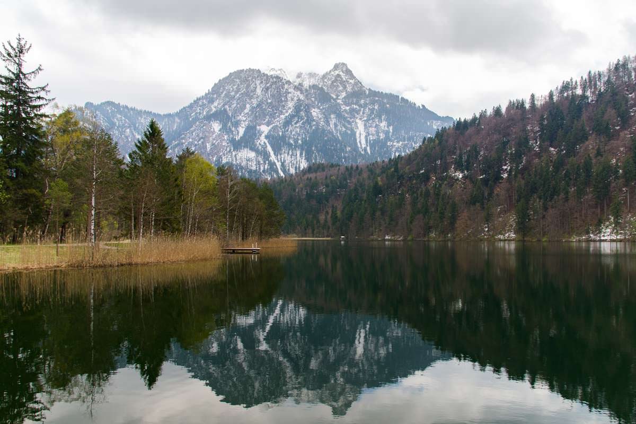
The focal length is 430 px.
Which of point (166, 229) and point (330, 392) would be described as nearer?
point (330, 392)

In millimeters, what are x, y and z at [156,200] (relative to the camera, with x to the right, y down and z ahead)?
(-16476, -1186, 43500)

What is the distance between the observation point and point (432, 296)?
85.5 feet

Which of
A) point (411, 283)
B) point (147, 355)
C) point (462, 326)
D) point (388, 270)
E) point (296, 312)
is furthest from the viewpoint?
point (388, 270)

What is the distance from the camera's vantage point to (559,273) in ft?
125

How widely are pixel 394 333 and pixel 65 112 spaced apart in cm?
5321

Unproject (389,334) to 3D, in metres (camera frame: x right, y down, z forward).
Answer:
(2.88, 4.90, 17.12)

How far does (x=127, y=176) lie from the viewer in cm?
5081

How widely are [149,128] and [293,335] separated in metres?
44.1

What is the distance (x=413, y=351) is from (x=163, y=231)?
40970 millimetres

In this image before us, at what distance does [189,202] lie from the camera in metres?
56.9

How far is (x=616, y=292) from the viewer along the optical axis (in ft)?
87.8

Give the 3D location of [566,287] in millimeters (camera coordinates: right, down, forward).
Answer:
(17017, 5147, 29234)

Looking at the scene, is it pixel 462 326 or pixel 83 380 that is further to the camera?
pixel 462 326

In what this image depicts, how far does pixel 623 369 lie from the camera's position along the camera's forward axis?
41.4ft

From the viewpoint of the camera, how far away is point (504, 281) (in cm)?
3275

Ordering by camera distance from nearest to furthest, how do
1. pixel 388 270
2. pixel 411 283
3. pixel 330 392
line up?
pixel 330 392 < pixel 411 283 < pixel 388 270

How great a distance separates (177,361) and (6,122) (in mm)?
44639

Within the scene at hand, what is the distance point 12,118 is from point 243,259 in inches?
1164

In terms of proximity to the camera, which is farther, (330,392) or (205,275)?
(205,275)

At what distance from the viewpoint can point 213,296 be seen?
2466 cm

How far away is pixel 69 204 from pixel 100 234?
4.38 meters

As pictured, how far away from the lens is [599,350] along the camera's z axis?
1459 cm
